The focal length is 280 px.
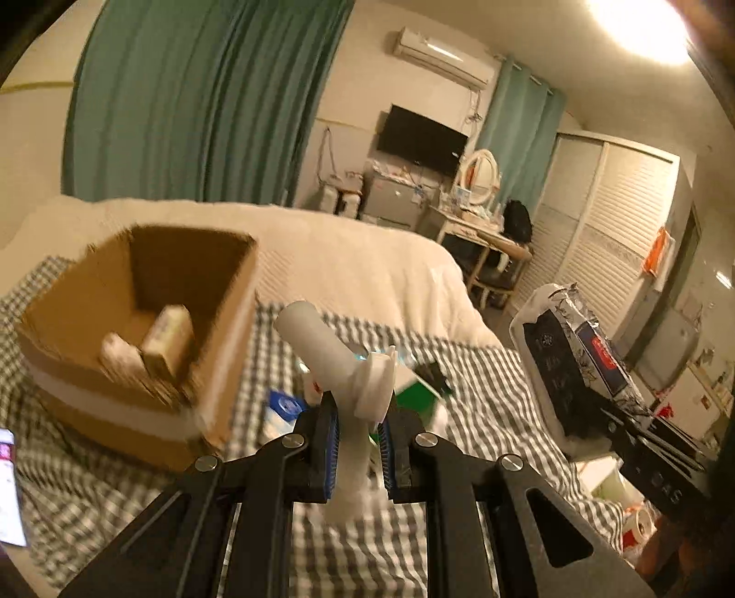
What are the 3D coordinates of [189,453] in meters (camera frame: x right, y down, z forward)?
(-0.134, 0.115, 0.159)

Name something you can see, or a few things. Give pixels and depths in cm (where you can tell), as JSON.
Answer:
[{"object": "white plastic handheld fan", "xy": [340, 368], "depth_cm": 10.5}, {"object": "phone", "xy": [8, 492]}, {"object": "open cardboard box", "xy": [137, 322], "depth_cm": 33.2}]

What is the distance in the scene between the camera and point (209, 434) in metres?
0.168

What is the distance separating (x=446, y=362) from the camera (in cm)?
47.1

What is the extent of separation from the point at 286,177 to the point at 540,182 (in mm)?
2411

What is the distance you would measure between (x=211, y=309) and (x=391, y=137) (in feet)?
7.015

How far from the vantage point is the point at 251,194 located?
2145mm

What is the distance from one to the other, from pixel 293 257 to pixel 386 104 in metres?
2.033

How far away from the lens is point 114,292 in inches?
11.06

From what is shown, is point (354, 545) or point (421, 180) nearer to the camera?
point (354, 545)

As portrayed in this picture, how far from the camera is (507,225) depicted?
7.710ft

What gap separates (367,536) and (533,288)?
2648 millimetres

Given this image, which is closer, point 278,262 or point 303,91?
point 278,262

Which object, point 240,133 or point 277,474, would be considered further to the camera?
point 240,133

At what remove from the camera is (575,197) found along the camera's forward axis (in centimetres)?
190.9

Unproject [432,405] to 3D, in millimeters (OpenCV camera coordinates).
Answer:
(66, 107, 268)

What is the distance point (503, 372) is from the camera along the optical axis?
473 millimetres

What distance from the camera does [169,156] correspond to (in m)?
1.362
